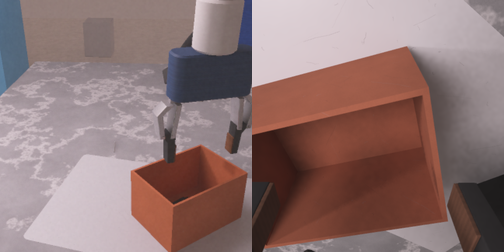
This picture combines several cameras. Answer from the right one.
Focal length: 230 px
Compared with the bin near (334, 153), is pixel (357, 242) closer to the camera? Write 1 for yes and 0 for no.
0

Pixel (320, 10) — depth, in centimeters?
Around 15.8 cm

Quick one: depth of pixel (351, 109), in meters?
Around 0.107 m

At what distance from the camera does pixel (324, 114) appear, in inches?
Around 4.3 in

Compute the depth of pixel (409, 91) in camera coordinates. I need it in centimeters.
Around 10.3 cm

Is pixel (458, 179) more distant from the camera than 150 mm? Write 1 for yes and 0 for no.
1

